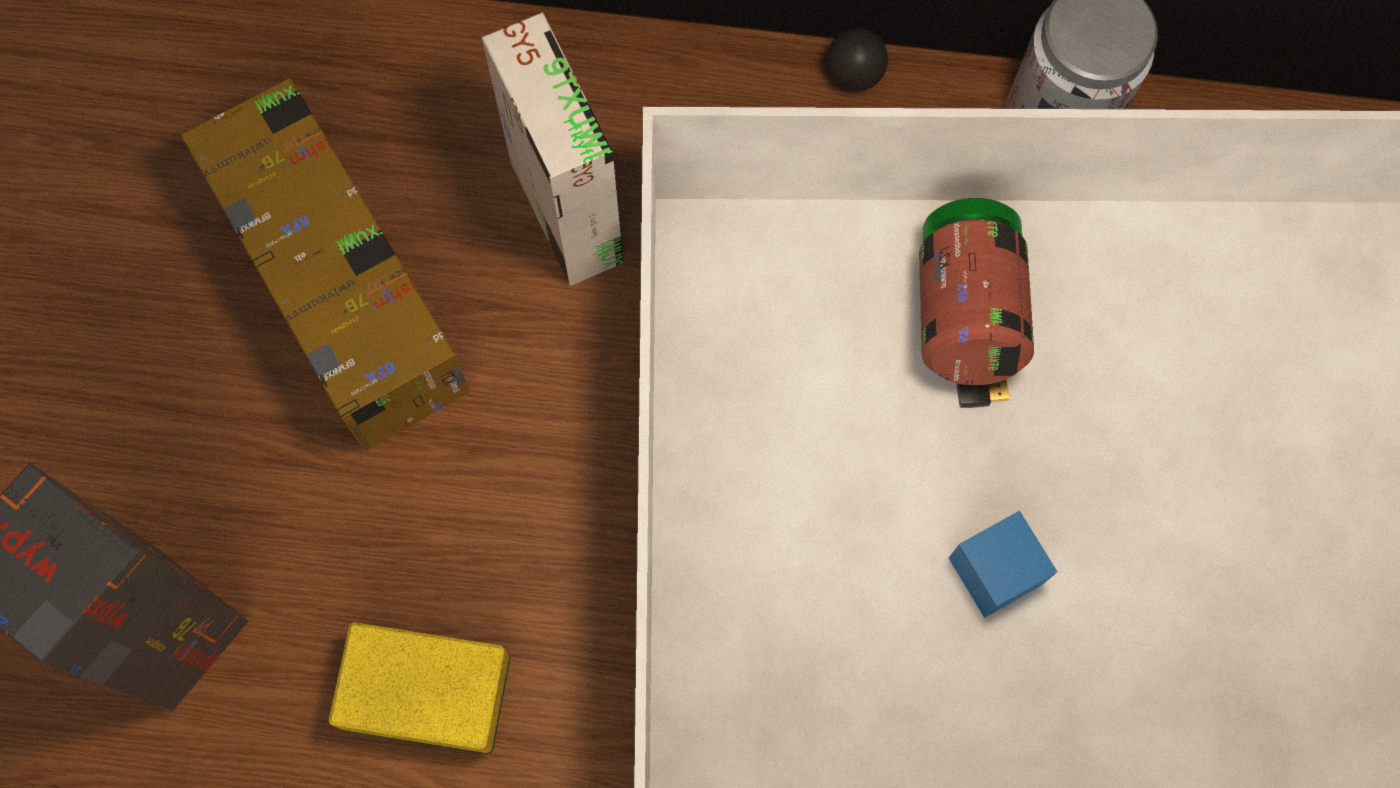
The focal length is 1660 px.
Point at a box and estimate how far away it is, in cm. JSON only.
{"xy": [327, 264], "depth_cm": 96.0}
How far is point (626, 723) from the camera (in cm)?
95.8
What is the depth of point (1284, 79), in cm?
122.8
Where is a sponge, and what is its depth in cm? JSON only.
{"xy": [420, 688], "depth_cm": 92.6}
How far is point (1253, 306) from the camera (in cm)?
103.3
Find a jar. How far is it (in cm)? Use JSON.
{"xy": [1086, 56], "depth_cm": 95.4}
